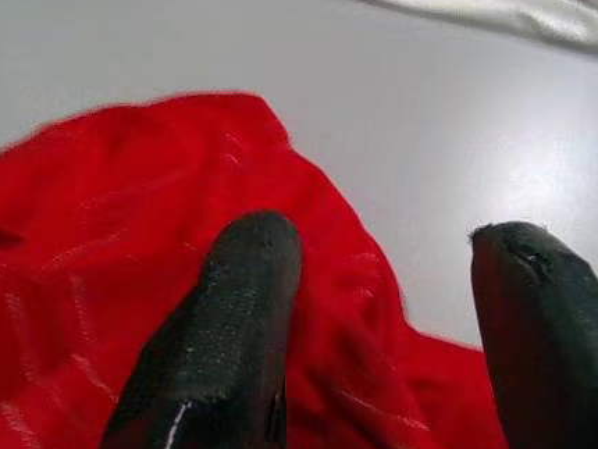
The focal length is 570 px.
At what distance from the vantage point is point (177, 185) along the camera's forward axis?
19.9cm

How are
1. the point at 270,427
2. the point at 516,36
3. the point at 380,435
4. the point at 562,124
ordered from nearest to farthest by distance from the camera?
the point at 270,427
the point at 380,435
the point at 562,124
the point at 516,36

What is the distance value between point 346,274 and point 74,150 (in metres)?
0.122

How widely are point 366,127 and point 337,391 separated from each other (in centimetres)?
18.3

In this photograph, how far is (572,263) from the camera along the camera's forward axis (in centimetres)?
7.4

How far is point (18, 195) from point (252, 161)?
0.080 metres

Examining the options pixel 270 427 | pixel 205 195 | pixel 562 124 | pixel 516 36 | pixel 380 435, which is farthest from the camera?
pixel 516 36

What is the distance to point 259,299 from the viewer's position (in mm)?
71

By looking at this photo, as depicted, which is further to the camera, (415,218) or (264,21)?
(264,21)

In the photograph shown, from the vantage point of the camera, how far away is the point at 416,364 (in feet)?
0.529

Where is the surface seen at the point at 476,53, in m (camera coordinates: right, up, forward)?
(0.104, 0.099, 0.319)

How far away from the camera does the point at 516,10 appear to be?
13.22 inches

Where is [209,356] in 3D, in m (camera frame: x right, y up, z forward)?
(-0.010, -0.015, 0.063)

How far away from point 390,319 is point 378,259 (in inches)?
0.75

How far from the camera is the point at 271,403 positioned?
0.068m

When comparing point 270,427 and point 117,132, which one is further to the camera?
point 117,132

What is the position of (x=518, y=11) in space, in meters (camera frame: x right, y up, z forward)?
(0.135, 0.131, 0.335)

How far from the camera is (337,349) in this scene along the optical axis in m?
0.120

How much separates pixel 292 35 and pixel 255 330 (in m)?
0.307

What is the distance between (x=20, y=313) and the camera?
15.7 centimetres

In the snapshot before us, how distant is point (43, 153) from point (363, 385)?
6.52 inches

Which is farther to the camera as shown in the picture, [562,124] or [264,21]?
[264,21]

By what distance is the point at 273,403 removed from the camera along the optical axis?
0.226ft
